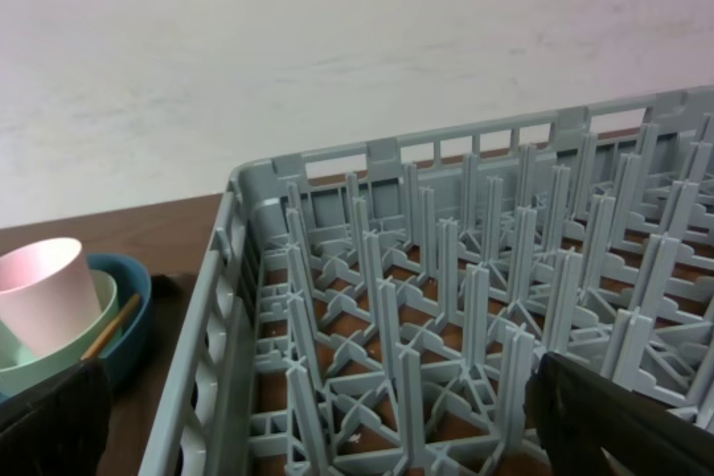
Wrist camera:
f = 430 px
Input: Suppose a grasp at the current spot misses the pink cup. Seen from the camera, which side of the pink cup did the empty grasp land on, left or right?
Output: right
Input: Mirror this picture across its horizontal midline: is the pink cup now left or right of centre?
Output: left
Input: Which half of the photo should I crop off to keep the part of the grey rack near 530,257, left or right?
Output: left
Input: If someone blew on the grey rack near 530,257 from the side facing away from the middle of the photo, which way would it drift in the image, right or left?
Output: left
